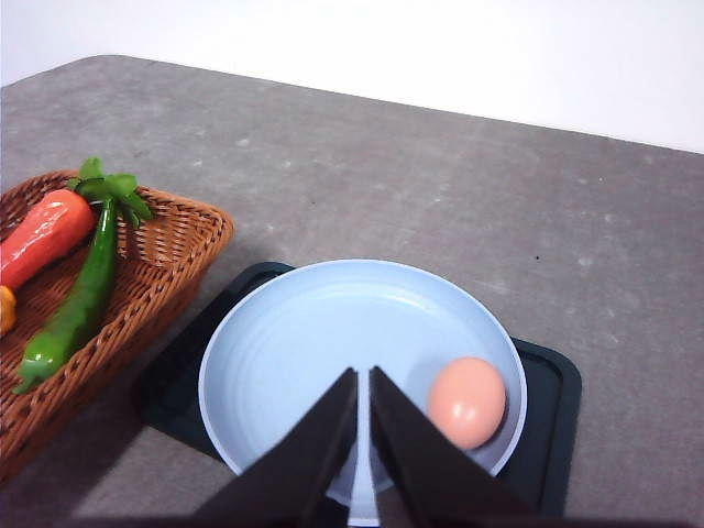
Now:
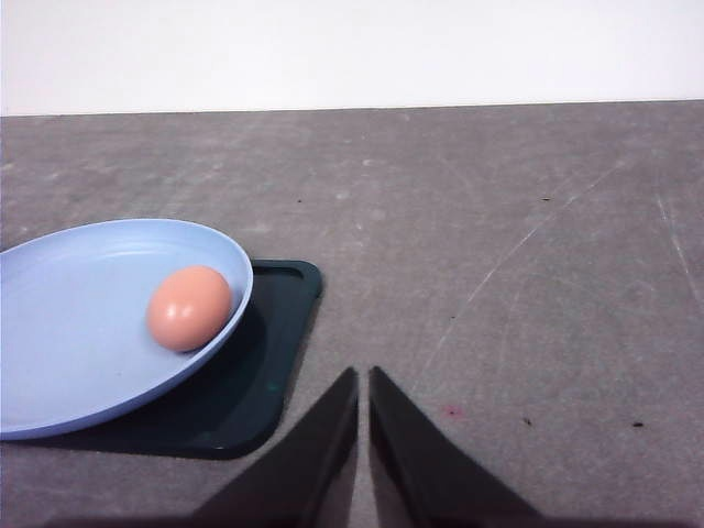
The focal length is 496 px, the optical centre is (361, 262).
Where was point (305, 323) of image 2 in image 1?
[570, 442]
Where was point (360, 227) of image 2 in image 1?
[612, 314]
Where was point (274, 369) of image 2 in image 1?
[544, 495]
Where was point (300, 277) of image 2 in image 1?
[558, 375]
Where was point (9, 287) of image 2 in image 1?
[279, 311]
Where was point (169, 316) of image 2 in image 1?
[454, 416]
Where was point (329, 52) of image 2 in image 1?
[578, 71]
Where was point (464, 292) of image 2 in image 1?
out of view
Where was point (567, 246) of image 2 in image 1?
out of view
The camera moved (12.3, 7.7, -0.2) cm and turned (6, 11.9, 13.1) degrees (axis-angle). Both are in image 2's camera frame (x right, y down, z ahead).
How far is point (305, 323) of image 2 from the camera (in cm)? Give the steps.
Same point in image 1: (570, 442)
Lens distortion: small
Without the rotation = (570, 442) rotated by (-6, -11.9, -13.1) degrees = (502, 448)
Disparity in x = 502 - 305 = 197 px
Pixels from centre = 502 - 361 = 141 px
Depth = (focal length * move right - pixels from centre * move ahead) / disparity = (496 * 12.3 - 141 * (-0.2)) / 197 = (6100.8 - (-28.2)) / 197 = 6129 / 197 = 31.1 cm
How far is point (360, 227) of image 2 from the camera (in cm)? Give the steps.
Same point in image 1: (612, 314)
Lens distortion: small
Without the rotation = (612, 314) rotated by (-6, -11.9, -13.1) degrees = (506, 317)
Disparity in x = 506 - 360 = 146 px
Pixels from centre = 506 - 361 = 145 px
Depth = (focal length * move right - pixels from centre * move ahead) / disparity = (496 * 12.3 - 145 * (-0.2)) / 146 = (6100.8 - (-29)) / 146 = 6129.8 / 146 = 42.0 cm
